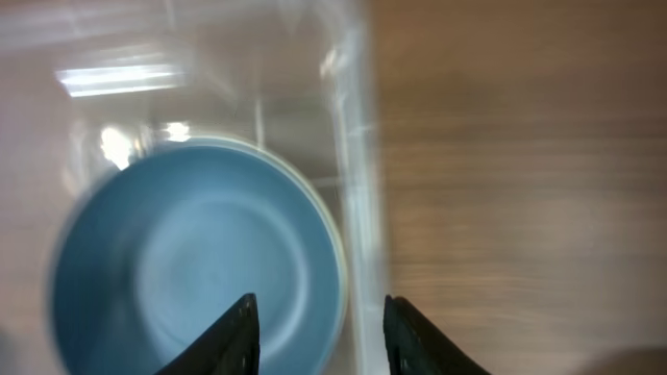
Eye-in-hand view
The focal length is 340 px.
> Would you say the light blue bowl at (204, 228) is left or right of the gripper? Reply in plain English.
Relative to my fingers, the light blue bowl at (204, 228) is on my left.
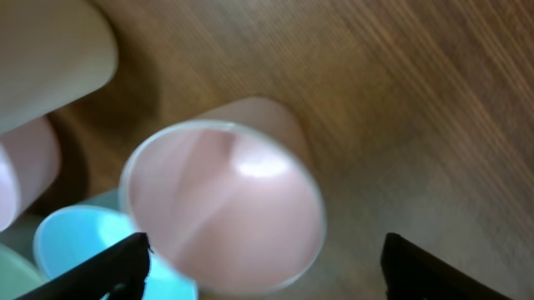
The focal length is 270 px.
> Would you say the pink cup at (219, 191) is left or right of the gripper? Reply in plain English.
Relative to my fingers, the pink cup at (219, 191) is on my left.
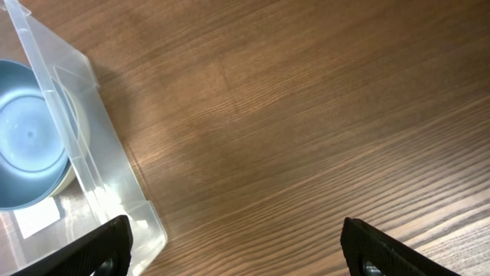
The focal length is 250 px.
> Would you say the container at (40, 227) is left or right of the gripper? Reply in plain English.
Relative to my fingers, the container at (40, 227) is on my left.
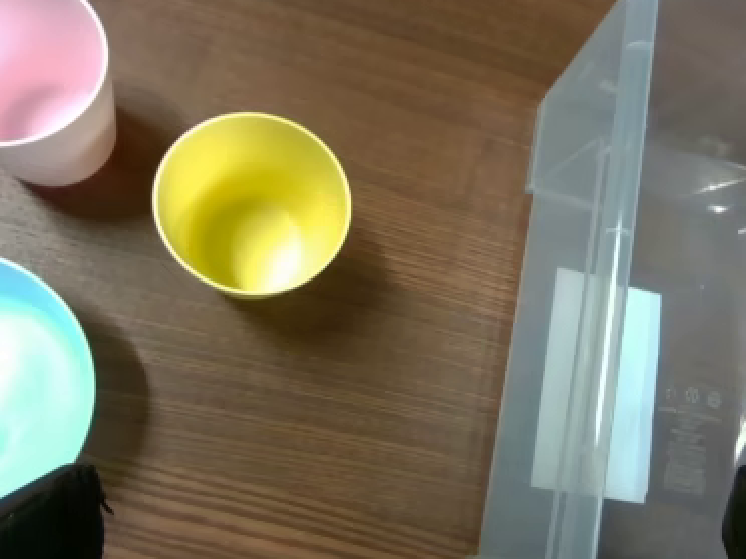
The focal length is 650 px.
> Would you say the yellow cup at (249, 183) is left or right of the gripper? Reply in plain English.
Relative to my fingers, the yellow cup at (249, 183) is on my left.
